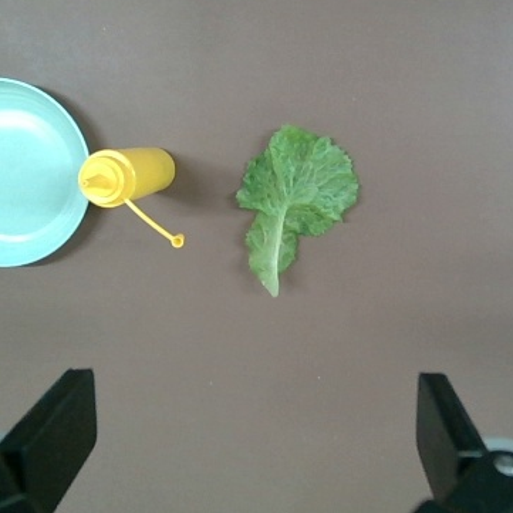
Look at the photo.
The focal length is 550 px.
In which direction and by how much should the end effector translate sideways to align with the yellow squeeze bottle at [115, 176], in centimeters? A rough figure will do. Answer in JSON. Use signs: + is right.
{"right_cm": -13}
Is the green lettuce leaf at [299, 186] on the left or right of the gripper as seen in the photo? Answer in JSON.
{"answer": "right"}
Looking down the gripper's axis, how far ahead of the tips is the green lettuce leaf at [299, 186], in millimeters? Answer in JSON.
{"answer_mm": 412}
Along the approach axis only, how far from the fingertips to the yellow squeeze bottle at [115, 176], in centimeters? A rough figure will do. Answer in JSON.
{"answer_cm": 28}
